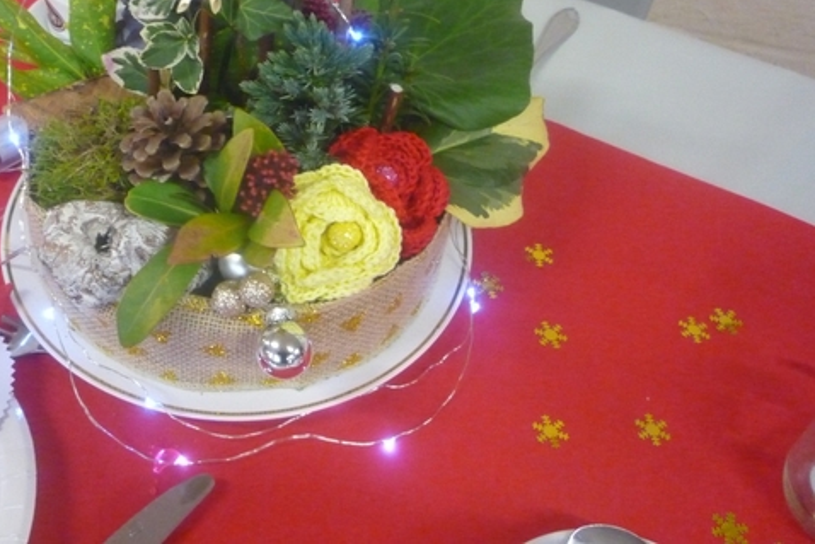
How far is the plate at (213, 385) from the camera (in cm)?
54.6
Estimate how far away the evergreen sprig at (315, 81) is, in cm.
47.0
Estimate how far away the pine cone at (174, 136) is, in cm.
48.2
